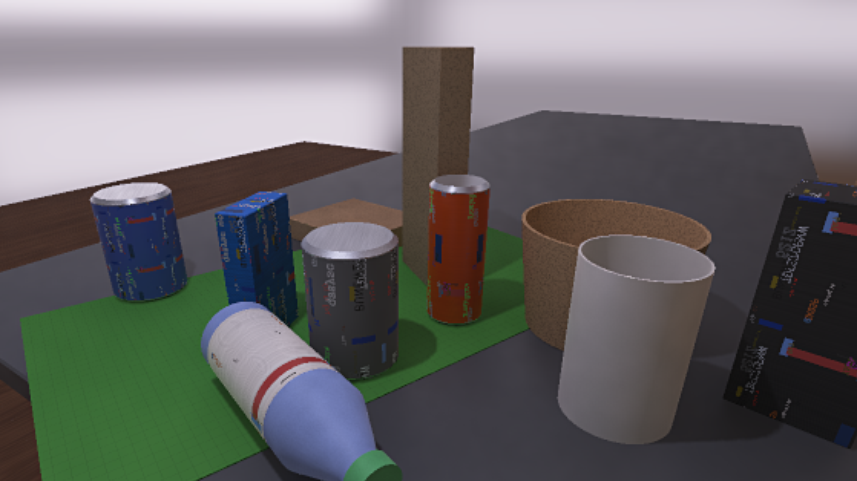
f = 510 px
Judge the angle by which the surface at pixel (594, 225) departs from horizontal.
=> 83 degrees
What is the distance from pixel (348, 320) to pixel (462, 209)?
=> 13.9 cm
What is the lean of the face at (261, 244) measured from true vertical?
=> 0 degrees
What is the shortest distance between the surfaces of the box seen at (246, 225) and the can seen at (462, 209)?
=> 12.5 cm
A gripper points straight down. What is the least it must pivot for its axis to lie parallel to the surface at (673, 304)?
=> 0 degrees
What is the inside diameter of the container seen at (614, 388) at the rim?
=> 7.7 cm
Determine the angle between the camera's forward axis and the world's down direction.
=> 70 degrees
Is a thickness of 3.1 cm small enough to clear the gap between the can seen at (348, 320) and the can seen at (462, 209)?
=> Yes
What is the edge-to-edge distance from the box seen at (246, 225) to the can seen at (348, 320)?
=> 4.1 cm
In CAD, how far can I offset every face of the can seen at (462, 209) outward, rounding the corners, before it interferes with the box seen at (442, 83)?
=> 2.1 cm
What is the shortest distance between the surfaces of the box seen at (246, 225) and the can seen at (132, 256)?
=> 11.9 cm
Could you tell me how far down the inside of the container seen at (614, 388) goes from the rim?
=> 11.7 cm
